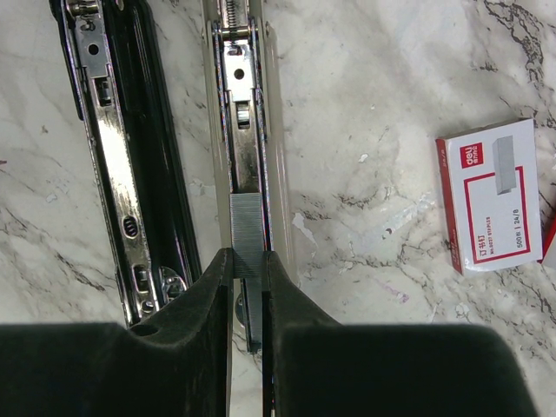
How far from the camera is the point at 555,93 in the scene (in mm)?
175

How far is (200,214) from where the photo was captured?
18.7cm

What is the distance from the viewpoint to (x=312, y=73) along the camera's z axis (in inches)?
6.74

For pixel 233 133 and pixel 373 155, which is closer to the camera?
pixel 233 133

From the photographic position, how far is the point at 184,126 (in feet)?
0.58

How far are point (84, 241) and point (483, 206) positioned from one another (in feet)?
0.64

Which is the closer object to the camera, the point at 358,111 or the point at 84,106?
the point at 84,106

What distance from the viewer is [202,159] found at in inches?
7.09

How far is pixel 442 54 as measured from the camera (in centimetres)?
17.0

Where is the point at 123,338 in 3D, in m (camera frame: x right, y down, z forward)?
(-0.016, 0.013, 0.037)

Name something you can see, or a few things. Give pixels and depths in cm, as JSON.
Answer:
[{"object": "staples", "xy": [247, 230], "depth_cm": 15.4}, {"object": "stapler", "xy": [112, 175], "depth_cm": 15.3}]

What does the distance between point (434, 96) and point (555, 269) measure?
0.11 m

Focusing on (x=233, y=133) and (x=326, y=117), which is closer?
(x=233, y=133)

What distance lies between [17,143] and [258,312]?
141 millimetres

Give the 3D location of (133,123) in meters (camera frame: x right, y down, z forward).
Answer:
(-0.061, -0.035, 0.155)

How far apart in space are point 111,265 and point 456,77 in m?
0.19

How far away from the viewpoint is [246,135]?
14.8 cm

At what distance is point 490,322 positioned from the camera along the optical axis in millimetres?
205
